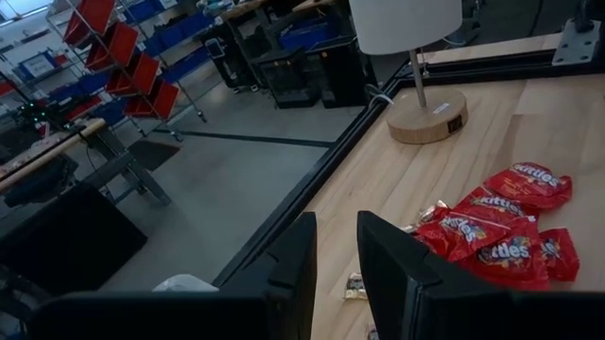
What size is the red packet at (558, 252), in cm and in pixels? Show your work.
True size ≈ 4.7 cm
Opposite edges: (552, 229), (567, 280)
Apparent size = √((567 − 552)² + (280 − 229)²) = 53 px
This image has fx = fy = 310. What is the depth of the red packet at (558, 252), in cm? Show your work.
Distance = focal length × true size / apparent size = 310 × 4.7 / 53 = 27.5 cm
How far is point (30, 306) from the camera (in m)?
2.024
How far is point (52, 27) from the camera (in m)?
4.017
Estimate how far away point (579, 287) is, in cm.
28.0
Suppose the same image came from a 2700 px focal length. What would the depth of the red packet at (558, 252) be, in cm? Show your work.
Distance = focal length × true size / apparent size = 2700 × 4.7 / 53 = 239.4 cm
